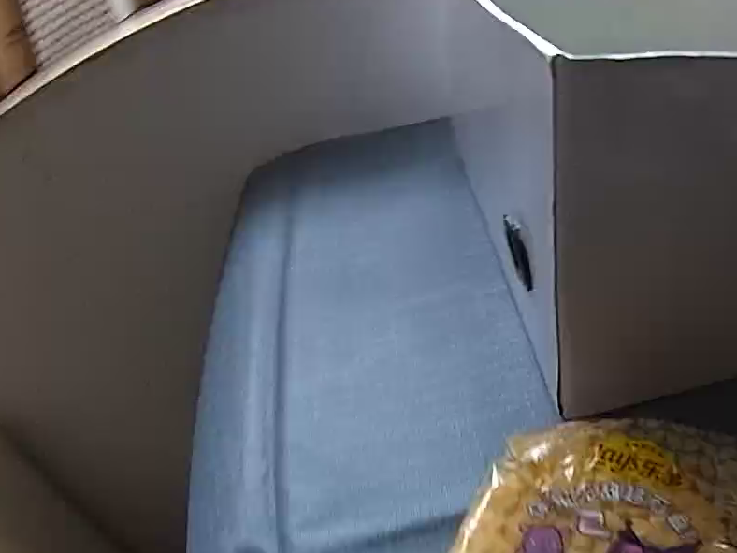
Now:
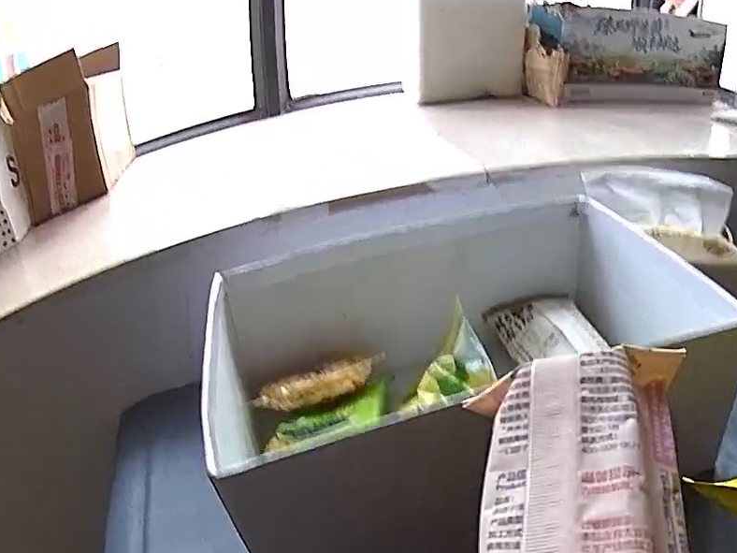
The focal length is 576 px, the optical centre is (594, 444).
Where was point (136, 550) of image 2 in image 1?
[265, 318]
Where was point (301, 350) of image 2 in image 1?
hidden
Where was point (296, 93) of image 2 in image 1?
out of view
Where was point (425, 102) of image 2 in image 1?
out of view
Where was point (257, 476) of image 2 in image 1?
[650, 88]
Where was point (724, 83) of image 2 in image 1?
out of view
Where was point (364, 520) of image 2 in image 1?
out of view
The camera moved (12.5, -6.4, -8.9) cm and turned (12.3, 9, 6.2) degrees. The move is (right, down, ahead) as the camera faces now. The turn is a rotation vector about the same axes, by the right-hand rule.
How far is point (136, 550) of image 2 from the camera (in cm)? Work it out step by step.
Match in image 1: (265, 318)
Lens distortion: too large to triangulate
Depth by eye ≈ 29.2 cm
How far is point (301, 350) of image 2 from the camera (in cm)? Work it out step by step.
Match in image 1: hidden, so can't triangulate
Depth by eye ≈ 38.5 cm
